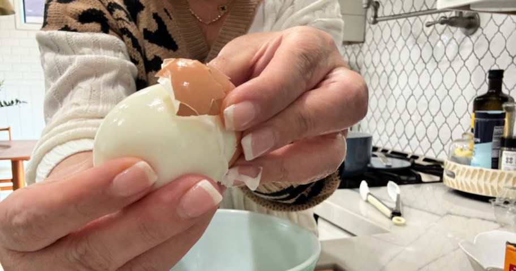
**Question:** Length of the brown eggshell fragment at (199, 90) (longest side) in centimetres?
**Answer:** 4.9 cm

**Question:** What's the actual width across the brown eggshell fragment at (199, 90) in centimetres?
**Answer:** 2.5 cm

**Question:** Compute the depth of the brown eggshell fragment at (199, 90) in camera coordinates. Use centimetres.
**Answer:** 20.5 cm

